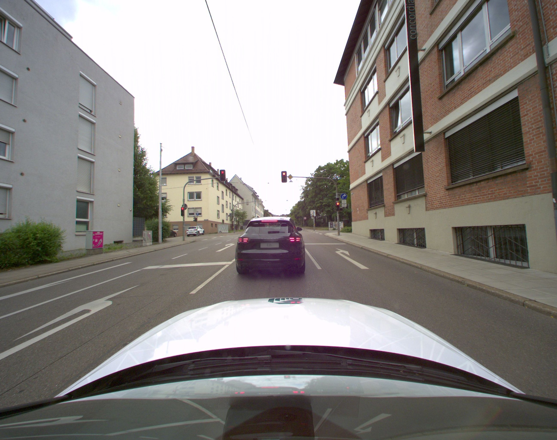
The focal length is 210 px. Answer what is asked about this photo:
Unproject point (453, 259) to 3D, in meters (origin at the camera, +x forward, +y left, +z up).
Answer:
(6.92, -5.68, -1.33)

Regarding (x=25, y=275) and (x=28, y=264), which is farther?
(x=28, y=264)

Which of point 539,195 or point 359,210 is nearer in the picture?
point 539,195

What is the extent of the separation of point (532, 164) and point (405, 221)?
5891 millimetres

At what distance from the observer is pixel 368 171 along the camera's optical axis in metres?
15.6

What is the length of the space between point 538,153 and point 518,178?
2.31ft

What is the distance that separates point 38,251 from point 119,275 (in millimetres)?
5356

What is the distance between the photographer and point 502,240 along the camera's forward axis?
20.7 ft

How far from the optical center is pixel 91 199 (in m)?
14.2

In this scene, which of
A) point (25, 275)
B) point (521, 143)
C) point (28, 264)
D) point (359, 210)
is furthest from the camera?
point (359, 210)

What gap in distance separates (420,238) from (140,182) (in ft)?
73.3

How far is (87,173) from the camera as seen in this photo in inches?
555

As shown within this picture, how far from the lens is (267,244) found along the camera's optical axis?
5361 mm

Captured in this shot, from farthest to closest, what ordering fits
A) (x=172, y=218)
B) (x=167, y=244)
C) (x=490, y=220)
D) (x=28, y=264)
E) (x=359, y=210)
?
1. (x=172, y=218)
2. (x=359, y=210)
3. (x=167, y=244)
4. (x=28, y=264)
5. (x=490, y=220)

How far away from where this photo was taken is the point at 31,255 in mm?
8515

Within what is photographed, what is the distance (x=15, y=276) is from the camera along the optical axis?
701cm

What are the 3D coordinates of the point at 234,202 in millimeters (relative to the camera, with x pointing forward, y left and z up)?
(57118, 13186, 4482)

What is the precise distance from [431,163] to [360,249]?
16.3 ft

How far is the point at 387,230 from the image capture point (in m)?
13.0

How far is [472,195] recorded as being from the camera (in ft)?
23.3

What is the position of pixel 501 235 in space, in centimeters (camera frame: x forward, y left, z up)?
(645, -678, -50)

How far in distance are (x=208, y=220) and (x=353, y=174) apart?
2735 cm

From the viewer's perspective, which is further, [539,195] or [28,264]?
[28,264]
